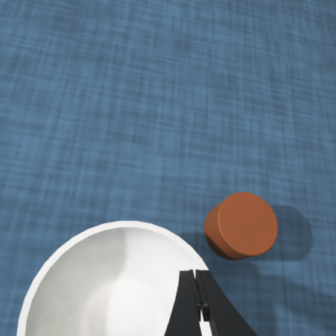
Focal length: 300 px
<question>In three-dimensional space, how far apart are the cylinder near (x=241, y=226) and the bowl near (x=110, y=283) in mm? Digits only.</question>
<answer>75</answer>
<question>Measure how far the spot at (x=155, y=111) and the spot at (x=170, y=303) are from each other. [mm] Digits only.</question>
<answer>121</answer>
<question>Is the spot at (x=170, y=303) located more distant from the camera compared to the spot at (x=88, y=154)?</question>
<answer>no</answer>
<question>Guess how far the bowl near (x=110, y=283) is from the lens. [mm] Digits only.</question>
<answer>158</answer>
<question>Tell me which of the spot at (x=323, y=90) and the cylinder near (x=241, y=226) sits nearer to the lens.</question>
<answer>cylinder near (x=241, y=226)</answer>
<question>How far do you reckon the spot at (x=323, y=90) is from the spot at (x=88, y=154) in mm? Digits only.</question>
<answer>198</answer>
